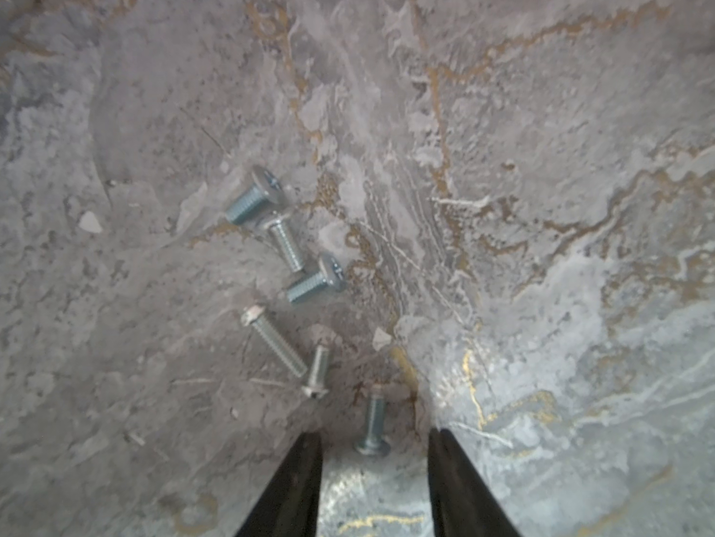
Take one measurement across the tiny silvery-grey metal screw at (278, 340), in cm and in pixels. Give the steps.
Real size ≈ 2.3 cm
Edges: (247, 309), (306, 368)
Size in pixels = √((306 − 247)² + (368 − 309)²) = 83 px
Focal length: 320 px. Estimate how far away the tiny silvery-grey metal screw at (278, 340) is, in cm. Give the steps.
Depth = focal length × real size / size in pixels = 320 × 2.3 / 83 = 8.9 cm
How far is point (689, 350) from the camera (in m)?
0.102
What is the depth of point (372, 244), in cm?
9.1
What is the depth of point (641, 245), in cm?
9.7
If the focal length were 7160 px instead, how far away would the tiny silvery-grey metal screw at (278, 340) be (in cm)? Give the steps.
Depth = focal length × real size / size in pixels = 7160 × 2.3 / 83 = 198.4 cm
